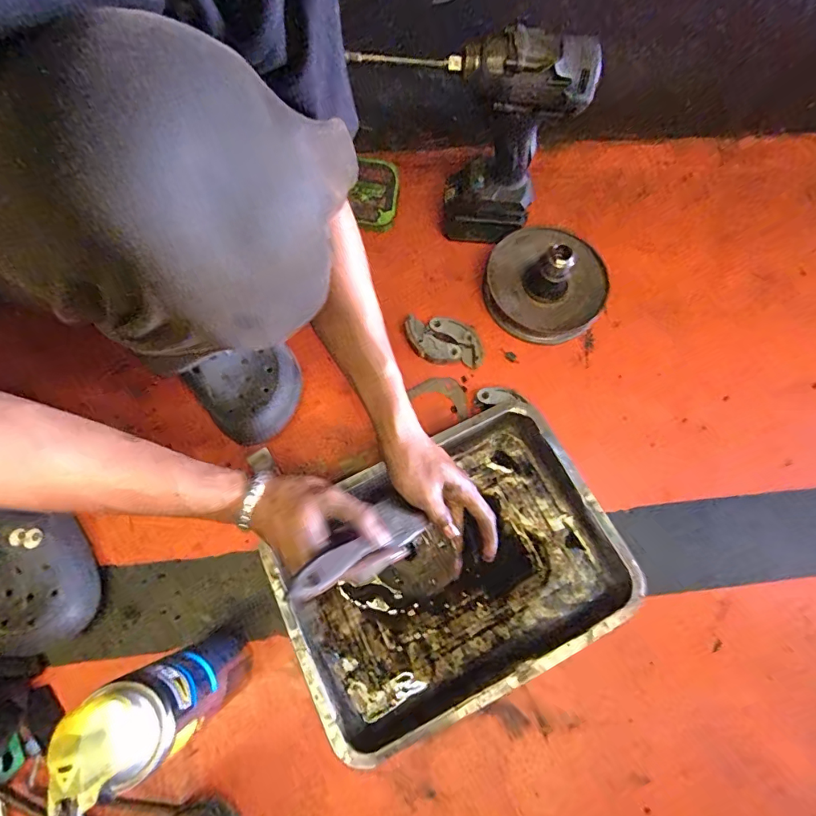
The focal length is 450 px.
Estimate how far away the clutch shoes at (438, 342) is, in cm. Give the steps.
Endpoints: (405, 334), (483, 347)
Physical size ≈ 10.4 cm
Apparent size = √((483 − 405)² + (347 − 334)²) = 79 px
Distance from the camera = focal length × physical size / apparent size = 450 × 10.4 / 79 = 59.2 cm
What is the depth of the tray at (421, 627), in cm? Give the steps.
Endpoints: (304, 681), (596, 498)
Physical size ≈ 37.3 cm
Apparent size = √((596 − 304)² + (681 − 498)²) = 345 px
Distance from the camera = focal length × physical size / apparent size = 450 × 37.3 / 345 = 48.7 cm
